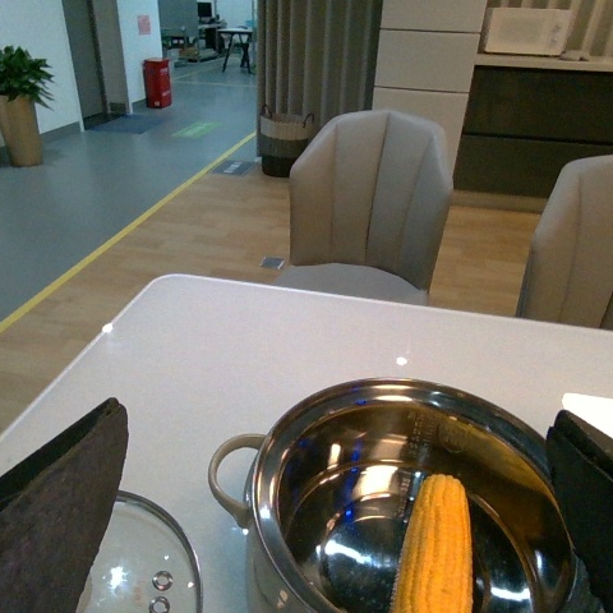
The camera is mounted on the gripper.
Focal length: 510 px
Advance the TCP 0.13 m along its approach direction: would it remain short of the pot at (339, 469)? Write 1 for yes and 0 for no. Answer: 1
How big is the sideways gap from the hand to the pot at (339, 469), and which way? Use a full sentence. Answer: Lining my fingers up with the pot at (339, 469) takes a sideways move of 3.5 cm to the right.
